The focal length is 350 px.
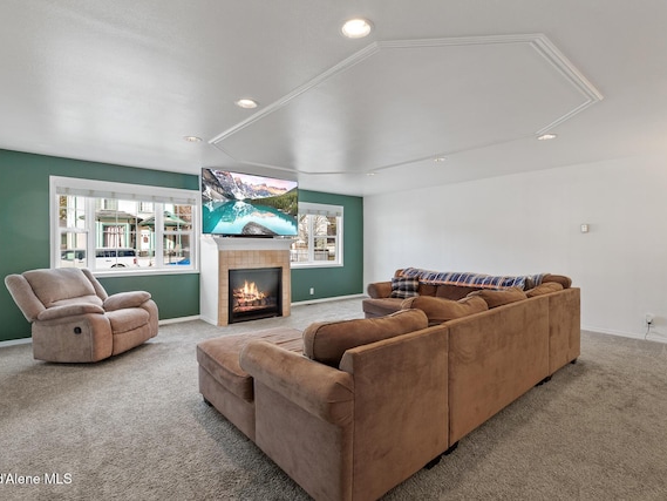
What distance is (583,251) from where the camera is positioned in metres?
4.98

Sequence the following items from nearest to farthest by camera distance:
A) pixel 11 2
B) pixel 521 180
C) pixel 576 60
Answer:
pixel 11 2, pixel 576 60, pixel 521 180

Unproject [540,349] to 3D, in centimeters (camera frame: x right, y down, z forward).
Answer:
(168, 80, 285)

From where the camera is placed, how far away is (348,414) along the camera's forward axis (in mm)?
1428

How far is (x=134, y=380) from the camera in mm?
3052

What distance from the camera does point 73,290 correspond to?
13.2 ft

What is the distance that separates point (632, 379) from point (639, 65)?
8.52 feet

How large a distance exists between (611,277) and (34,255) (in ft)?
24.5

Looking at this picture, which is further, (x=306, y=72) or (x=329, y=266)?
(x=329, y=266)

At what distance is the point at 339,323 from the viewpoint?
1702 millimetres

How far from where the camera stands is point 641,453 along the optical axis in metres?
2.07

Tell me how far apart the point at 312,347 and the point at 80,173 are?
4587mm

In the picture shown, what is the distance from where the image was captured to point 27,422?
2322 mm

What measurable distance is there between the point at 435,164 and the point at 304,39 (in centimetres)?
346

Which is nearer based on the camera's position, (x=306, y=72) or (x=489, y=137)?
(x=306, y=72)

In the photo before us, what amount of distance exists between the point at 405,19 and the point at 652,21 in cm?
124

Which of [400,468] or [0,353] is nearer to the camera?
[400,468]

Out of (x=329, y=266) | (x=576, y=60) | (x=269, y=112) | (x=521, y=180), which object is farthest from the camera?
(x=329, y=266)

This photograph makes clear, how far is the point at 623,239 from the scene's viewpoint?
464 centimetres

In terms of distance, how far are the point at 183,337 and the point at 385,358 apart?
3.66 m

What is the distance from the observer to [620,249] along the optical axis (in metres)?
4.66

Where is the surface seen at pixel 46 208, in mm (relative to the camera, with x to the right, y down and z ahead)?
(-3617, -532, 4317)

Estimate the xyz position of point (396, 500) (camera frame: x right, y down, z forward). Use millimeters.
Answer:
(301, 1195, 1675)
